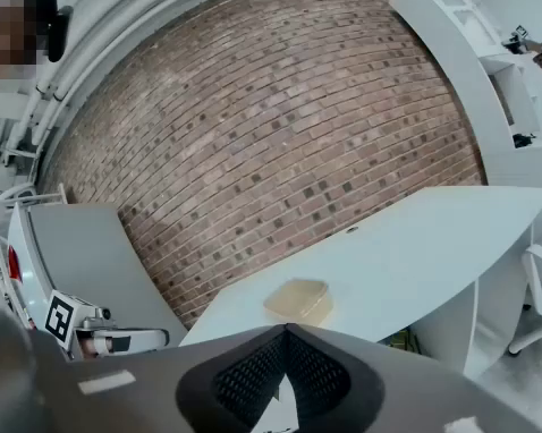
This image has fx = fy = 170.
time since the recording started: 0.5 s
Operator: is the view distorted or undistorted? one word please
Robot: distorted
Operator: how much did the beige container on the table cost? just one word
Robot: unknown
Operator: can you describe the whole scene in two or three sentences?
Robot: it's a wide, distorted view of a room with a brick wall and a pale table with a shallow beige container on it. a dark gripper sits along the bottom edge, and there's a black and white square marker on the left. white pipes and shelving show up near the top corners.
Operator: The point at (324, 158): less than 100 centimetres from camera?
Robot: Yes
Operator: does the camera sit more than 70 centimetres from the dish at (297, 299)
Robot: No
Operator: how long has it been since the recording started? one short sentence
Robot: it's been 0.5 s since the recording started.
